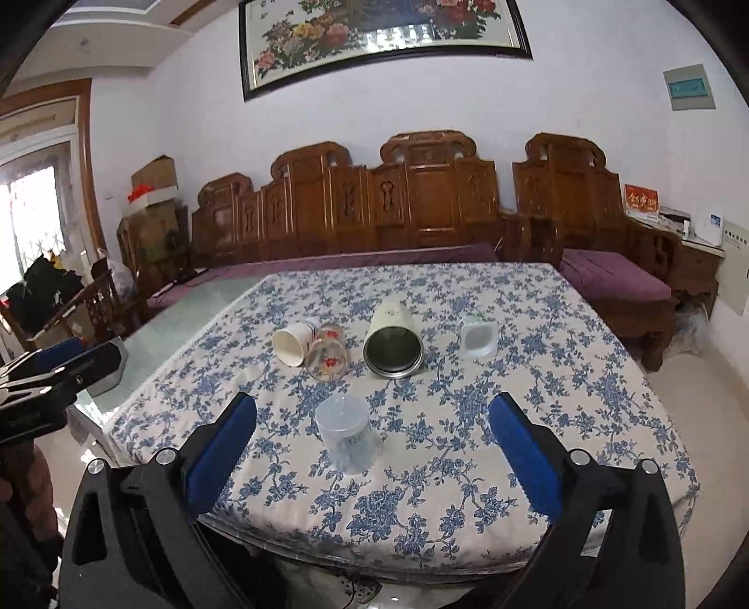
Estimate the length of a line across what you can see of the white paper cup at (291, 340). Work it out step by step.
Actual size ≈ 8.3 cm
Edges: (281, 362), (301, 321)
Apparent size = √((301 - 281)² + (362 - 321)²) = 46 px
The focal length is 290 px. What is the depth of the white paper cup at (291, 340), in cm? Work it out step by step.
Distance from the camera = focal length · actual size / apparent size = 290 · 8.3 / 46 = 52.3 cm
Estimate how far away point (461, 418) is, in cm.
34.8
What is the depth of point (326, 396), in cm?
42.3
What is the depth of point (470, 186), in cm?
134.1
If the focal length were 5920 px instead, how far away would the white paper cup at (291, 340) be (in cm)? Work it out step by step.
Distance from the camera = focal length · actual size / apparent size = 5920 · 8.3 / 46 = 1068.2 cm
